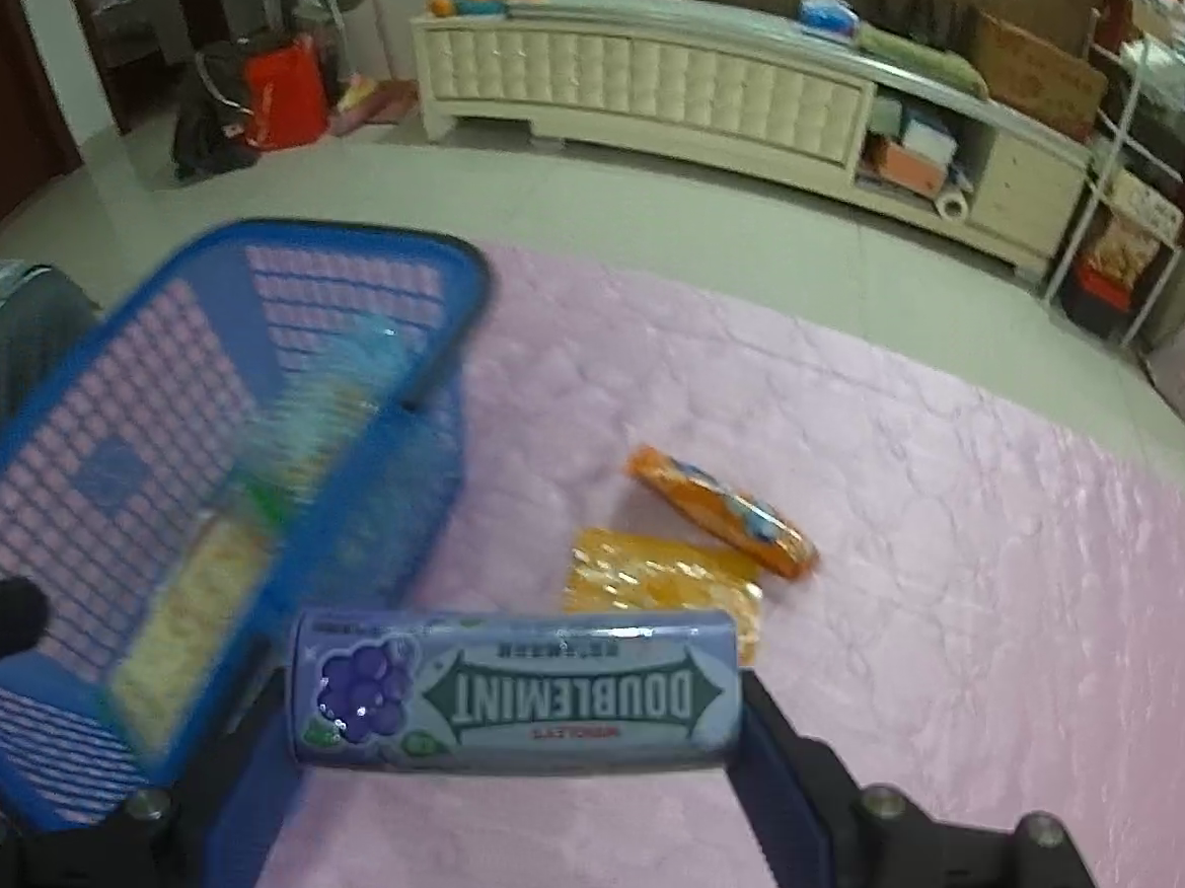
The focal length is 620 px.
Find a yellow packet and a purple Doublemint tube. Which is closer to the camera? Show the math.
Yellow packet: pixel (653, 584), depth ≈ 29.5 cm
Purple Doublemint tube: pixel (511, 693), depth ≈ 10.1 cm
Compare the depths: 10.1 < 29.5
Closer: purple Doublemint tube
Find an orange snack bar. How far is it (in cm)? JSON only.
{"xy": [725, 513], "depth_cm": 28.9}
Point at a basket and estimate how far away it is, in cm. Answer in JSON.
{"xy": [126, 452], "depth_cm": 26.2}
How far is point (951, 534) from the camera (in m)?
0.299
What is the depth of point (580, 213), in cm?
123.1
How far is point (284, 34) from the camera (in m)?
1.348
